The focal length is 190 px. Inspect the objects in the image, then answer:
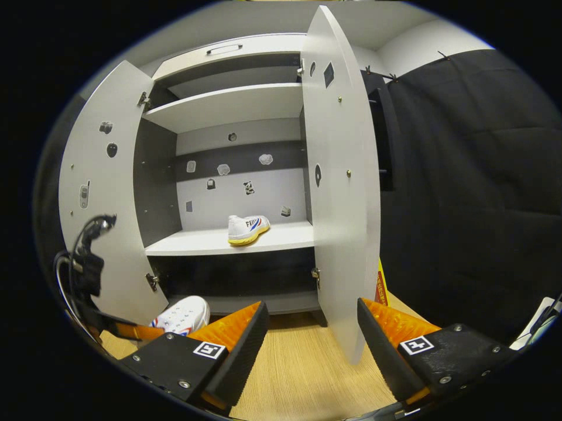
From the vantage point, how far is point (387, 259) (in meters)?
0.990

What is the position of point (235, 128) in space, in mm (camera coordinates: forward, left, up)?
(652, 186, 356)

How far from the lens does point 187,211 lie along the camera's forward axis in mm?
684

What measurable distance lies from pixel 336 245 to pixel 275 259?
21.50 inches

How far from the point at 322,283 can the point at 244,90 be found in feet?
1.928

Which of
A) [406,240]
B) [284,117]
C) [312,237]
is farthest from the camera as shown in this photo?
[406,240]

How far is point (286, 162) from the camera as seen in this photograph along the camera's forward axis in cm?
67.9

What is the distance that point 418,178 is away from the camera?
31.56 inches

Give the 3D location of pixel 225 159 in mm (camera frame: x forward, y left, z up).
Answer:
(666, 214, 217)

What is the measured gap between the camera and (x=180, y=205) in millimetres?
678

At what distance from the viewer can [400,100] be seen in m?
0.779

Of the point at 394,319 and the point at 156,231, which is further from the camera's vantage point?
the point at 156,231

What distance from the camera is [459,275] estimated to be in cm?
56.8

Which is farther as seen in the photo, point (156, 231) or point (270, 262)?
point (270, 262)

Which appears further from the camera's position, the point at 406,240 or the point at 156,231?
the point at 406,240

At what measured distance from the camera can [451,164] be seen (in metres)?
0.599

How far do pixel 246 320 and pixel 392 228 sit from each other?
3.508 feet

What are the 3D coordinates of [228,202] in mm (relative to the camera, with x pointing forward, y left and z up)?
(688, 201, 36)

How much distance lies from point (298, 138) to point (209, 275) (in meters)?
0.716

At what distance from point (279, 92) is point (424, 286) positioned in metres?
1.270

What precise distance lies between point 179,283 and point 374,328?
2.391 feet

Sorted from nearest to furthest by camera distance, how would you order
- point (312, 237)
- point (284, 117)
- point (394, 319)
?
point (394, 319) → point (312, 237) → point (284, 117)

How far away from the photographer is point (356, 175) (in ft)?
0.555
